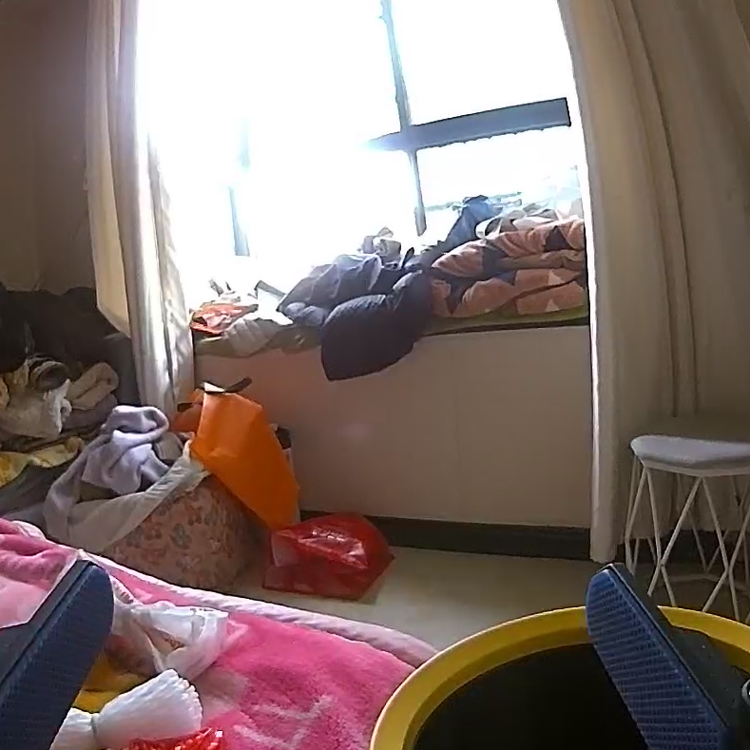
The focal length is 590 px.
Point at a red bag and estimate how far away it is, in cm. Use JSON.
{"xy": [332, 557], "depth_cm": 155.7}
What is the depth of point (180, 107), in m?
2.002
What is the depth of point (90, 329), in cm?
194.1
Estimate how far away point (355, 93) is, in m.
2.304
